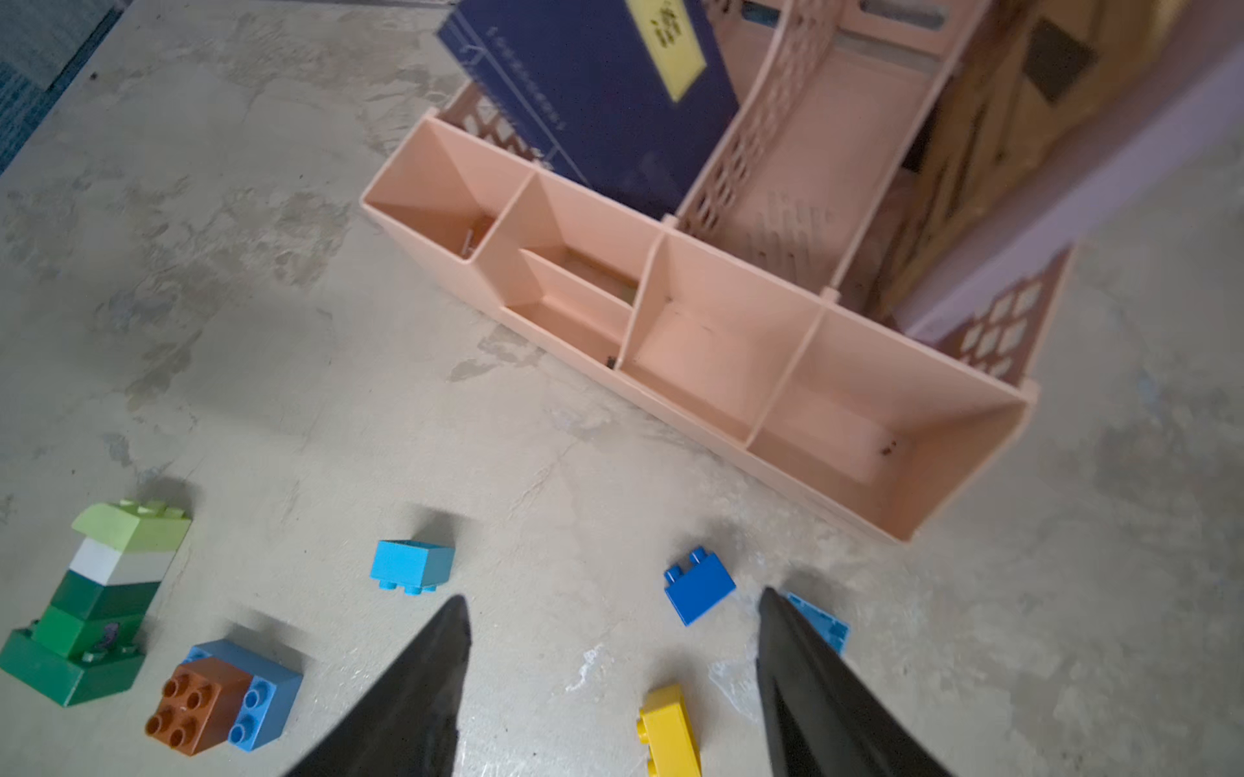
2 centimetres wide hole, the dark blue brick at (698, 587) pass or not Nope.
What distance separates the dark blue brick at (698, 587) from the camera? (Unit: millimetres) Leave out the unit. 220
